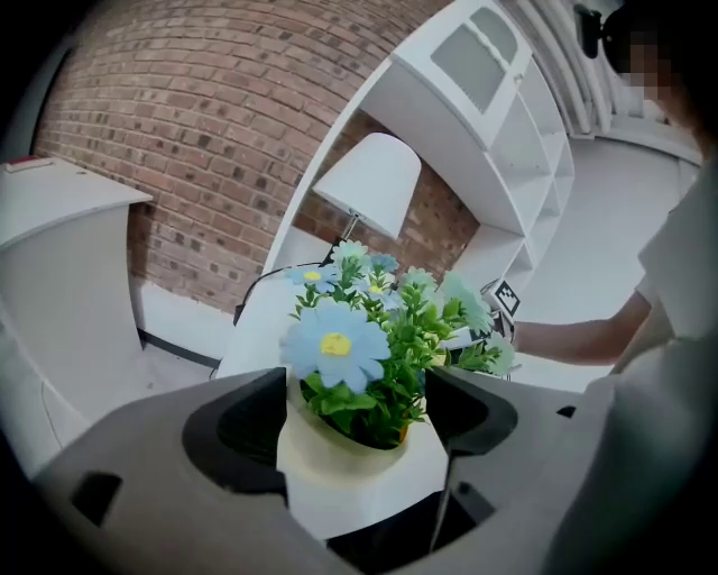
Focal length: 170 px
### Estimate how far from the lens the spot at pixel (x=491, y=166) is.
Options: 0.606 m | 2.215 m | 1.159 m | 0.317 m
0.317 m

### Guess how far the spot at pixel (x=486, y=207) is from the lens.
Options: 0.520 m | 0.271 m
0.520 m

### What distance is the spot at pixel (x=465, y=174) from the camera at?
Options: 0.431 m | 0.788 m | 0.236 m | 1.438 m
0.431 m

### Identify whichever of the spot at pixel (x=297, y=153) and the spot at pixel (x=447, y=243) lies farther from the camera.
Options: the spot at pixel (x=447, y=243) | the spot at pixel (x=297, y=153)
the spot at pixel (x=447, y=243)

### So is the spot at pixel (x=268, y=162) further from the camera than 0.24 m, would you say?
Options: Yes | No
Yes

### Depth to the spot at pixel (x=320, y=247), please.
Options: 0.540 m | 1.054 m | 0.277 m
0.540 m

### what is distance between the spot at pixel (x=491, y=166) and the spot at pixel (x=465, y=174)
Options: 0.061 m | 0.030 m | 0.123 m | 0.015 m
0.123 m

